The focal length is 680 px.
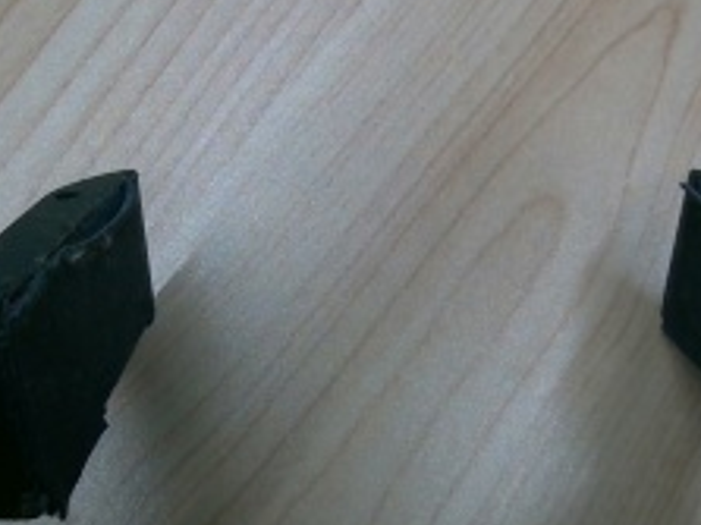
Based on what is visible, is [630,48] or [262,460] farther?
[630,48]

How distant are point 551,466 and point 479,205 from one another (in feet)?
0.137

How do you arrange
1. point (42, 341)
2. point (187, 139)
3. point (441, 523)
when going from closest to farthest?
point (42, 341) < point (441, 523) < point (187, 139)

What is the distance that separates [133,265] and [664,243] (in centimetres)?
8.2

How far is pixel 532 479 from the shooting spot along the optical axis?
0.320 ft

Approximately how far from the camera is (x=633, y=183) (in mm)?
114

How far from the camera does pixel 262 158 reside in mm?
116

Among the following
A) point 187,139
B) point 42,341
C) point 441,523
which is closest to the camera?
point 42,341

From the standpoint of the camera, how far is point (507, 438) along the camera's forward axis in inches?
3.93

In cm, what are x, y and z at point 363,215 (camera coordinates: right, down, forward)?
(0.2, -0.8, 11.2)

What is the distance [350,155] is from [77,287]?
0.055 m

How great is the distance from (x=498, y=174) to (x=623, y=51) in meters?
0.036

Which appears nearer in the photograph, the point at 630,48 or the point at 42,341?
the point at 42,341

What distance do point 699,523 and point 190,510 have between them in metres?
0.071

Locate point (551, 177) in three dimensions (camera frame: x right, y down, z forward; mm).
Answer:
(34, -14, 114)

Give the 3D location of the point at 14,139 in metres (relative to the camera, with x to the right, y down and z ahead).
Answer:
(-0.058, -0.021, 0.118)

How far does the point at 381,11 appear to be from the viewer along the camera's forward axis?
0.416 feet

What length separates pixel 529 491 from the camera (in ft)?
0.318

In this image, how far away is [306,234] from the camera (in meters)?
0.111

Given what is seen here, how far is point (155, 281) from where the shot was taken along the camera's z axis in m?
0.109

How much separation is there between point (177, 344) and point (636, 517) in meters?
0.071

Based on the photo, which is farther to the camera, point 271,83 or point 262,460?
point 271,83

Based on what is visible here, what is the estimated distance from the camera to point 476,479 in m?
0.098
